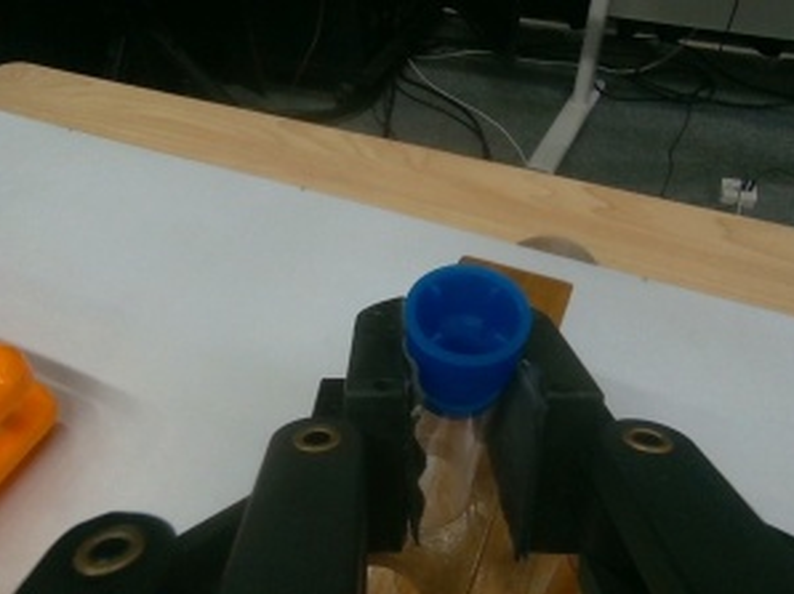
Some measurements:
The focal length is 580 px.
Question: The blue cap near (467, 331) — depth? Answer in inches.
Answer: Estimated at 3.6 in.

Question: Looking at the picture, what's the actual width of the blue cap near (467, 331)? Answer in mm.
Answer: The blue cap near (467, 331): about 18 mm.

